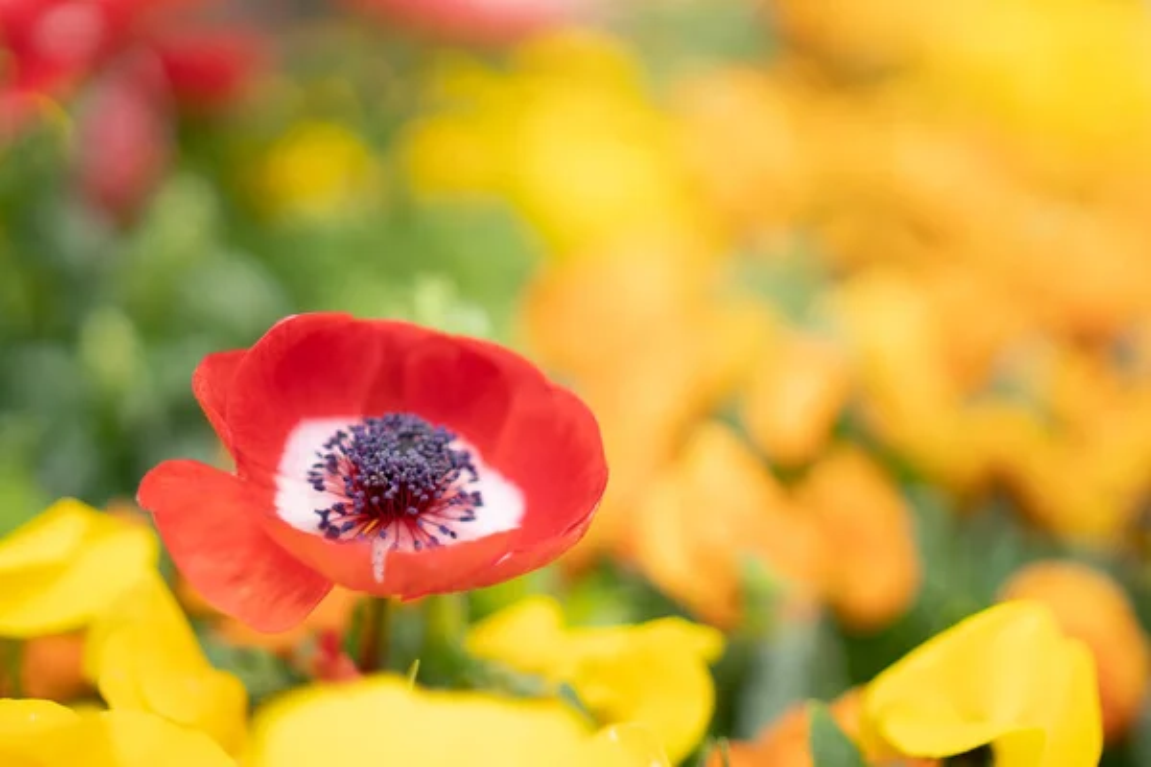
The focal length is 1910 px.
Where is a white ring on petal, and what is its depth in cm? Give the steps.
Location: (313, 499)
Endpoints: (279, 468), (522, 509)
Apparent size = √((522 - 279)² + (509 - 468)²) = 246 px
Real size ≈ 3.6 cm
Distance = focal length × real size / apparent size = 1910 × 3.6 / 246 = 28.0 cm
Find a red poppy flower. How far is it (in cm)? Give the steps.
Location: (373, 468)
Endpoints: (139, 499), (599, 441)
Apparent size = √((599 - 139)² + (499 - 441)²) = 464 px
Real size ≈ 6.7 cm
Distance = focal length × real size / apparent size = 1910 × 6.7 / 464 = 27.6 cm
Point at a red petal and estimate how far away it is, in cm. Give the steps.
Location: (398, 564)
Endpoints: (269, 534), (490, 568)
Apparent size = √((490 - 269)² + (568 - 534)²) = 224 px
Real size ≈ 2.8 cm
Distance = focal length × real size / apparent size = 1910 × 2.8 / 224 = 23.9 cm
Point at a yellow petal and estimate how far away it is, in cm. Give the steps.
Location: (164, 666)
Endpoints: (108, 614), (242, 741)
Apparent size = √((242 - 108)² + (741 - 614)²) = 185 px
Real size ≈ 2.6 cm
Distance = focal length × real size / apparent size = 1910 × 2.6 / 185 = 26.8 cm
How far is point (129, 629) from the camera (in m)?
0.27
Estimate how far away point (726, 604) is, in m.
0.34
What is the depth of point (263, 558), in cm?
25.4
